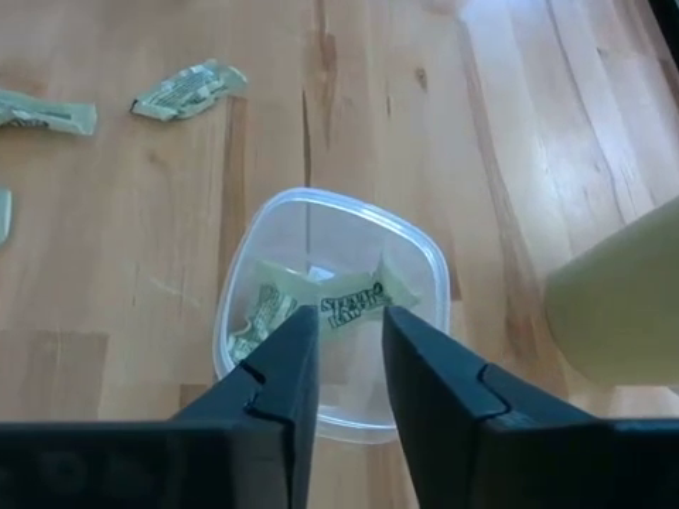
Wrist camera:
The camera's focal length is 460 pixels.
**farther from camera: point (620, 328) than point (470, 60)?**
no

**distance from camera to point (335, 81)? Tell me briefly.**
About 11.2 in from the camera.

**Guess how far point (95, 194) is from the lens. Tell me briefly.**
Around 8.2 in.

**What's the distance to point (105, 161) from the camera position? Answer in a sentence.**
It's 8.5 in away.

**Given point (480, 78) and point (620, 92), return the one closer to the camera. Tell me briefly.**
Point (480, 78), it seems.

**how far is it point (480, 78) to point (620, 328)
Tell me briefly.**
About 7.7 in, straight-line.

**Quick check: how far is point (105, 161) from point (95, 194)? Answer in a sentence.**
I'd say 0.7 in.

